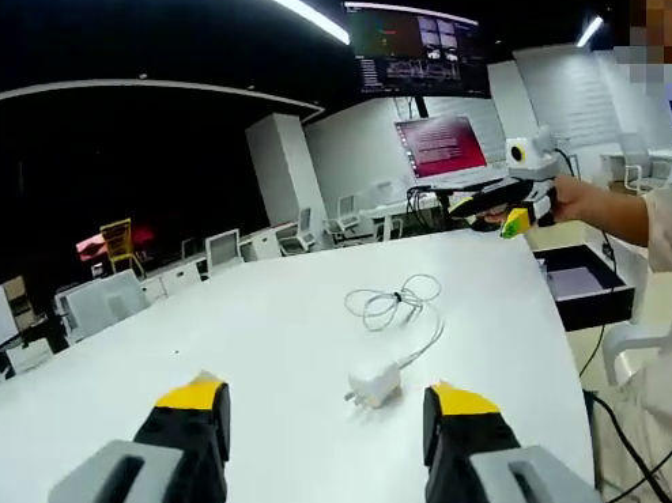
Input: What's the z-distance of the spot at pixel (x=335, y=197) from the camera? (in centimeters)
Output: 496.9 centimeters
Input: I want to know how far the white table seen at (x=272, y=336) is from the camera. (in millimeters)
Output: 462 millimeters
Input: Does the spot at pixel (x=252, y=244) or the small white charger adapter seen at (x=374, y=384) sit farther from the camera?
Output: The spot at pixel (x=252, y=244)
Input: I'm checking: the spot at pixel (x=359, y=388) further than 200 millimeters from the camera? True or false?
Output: True
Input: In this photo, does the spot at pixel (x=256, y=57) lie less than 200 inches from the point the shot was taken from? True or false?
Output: True
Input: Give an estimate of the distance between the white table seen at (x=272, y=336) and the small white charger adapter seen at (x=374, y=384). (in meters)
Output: 0.268 meters
